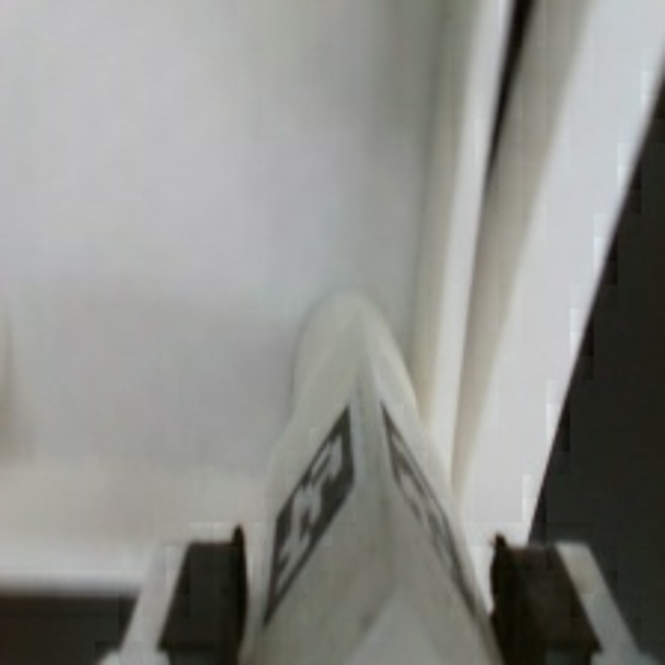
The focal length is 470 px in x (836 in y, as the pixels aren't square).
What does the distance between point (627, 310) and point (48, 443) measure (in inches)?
7.14

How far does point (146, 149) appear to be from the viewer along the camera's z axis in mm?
130

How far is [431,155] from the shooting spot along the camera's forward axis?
0.446 ft

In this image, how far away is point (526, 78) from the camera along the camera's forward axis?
11.6 cm

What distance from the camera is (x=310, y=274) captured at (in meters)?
0.14

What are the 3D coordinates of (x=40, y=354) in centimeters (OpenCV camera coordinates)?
(-8.7, 0.5, 13.8)

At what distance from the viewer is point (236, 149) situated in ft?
0.43

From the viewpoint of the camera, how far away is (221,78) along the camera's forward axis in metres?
0.13

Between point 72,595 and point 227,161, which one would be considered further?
point 72,595

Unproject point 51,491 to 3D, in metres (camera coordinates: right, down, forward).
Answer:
(-0.087, 0.028, 0.143)

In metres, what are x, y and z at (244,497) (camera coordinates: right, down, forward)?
(-0.029, 0.030, 0.146)

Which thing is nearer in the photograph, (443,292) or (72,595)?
(443,292)

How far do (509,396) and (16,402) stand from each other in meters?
0.14

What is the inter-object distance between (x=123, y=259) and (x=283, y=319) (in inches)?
1.83

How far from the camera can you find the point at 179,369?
14.1 cm

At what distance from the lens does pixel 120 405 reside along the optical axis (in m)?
0.14

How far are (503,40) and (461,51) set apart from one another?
1.1 centimetres

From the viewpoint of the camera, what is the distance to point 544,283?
117 millimetres

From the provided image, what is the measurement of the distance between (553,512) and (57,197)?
0.16 meters
